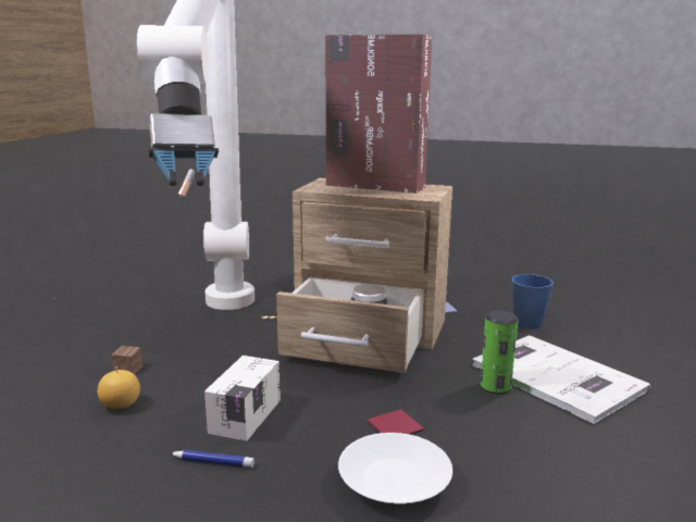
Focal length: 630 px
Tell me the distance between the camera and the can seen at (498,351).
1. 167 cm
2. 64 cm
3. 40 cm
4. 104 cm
4
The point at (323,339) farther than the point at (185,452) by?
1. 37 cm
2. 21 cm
2
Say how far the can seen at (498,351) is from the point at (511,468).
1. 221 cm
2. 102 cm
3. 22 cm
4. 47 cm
3
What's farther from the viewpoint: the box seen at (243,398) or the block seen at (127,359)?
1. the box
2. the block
2
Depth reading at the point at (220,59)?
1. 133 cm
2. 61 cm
1
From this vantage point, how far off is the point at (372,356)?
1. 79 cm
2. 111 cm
2
